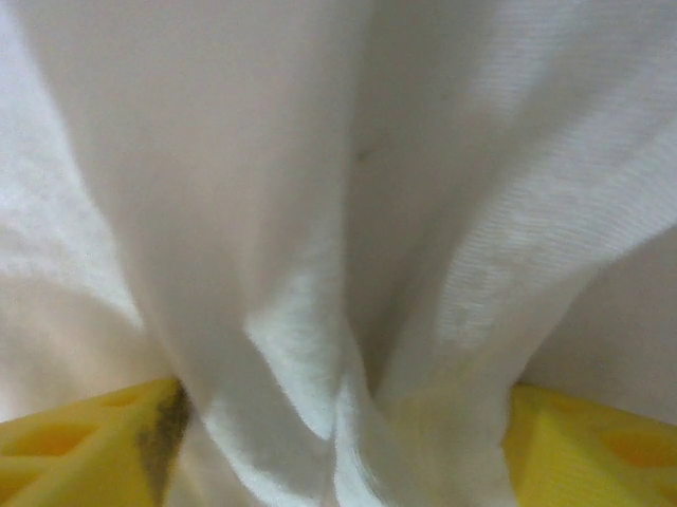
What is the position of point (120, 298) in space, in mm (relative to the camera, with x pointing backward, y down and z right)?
(-87, 9, -46)

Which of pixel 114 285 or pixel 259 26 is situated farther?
pixel 114 285

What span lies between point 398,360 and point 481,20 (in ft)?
0.204

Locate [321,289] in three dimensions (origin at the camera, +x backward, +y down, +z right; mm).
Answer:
(-78, 7, -3)

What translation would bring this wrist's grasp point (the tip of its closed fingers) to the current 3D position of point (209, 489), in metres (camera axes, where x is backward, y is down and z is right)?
(-0.012, 0.027, -0.034)

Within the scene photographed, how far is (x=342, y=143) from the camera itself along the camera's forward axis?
0.068 metres

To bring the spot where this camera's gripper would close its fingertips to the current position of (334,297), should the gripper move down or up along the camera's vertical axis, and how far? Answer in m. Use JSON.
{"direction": "up", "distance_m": 0.025}

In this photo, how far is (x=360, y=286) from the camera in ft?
0.270

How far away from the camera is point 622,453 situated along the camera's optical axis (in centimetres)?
7.1

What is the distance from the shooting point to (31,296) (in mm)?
88

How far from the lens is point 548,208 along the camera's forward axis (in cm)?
6.8

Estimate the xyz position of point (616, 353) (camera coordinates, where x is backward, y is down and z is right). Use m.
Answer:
(-0.077, 0.019, 0.053)

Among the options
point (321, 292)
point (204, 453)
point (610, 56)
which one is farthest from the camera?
point (204, 453)

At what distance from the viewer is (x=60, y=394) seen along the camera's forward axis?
9.9 centimetres

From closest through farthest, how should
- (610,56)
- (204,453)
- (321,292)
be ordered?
(610,56) < (321,292) < (204,453)

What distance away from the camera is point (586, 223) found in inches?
2.66

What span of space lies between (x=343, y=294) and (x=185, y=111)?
43 mm

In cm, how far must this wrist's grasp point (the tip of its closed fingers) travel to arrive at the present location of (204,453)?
3.9

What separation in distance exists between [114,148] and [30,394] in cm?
6.8

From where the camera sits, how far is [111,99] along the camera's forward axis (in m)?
0.067

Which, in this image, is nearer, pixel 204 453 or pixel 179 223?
pixel 179 223

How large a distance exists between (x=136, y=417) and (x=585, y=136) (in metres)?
0.089

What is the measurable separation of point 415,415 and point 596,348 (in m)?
0.038

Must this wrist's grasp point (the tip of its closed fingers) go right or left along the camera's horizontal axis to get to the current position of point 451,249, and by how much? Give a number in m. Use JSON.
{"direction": "right", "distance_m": 0.019}

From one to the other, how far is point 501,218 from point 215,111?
0.050 metres

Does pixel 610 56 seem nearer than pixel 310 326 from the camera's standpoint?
Yes

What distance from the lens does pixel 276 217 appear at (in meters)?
0.075
